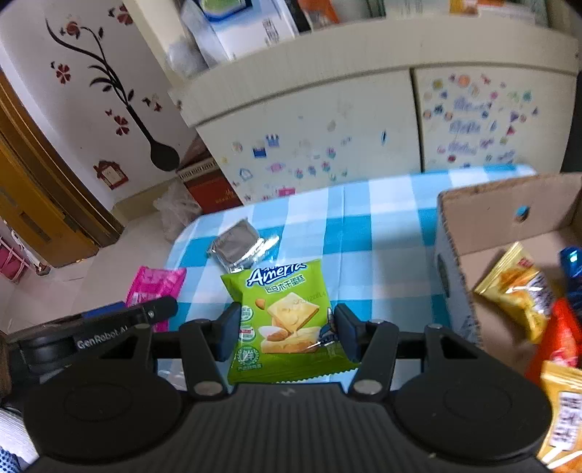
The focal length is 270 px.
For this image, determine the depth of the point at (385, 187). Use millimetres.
319

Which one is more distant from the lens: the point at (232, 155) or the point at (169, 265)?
point at (169, 265)

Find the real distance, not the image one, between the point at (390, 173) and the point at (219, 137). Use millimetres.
220

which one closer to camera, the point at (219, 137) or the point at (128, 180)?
point at (219, 137)

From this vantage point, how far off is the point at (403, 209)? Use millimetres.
289

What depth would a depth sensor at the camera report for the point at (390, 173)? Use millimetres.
323

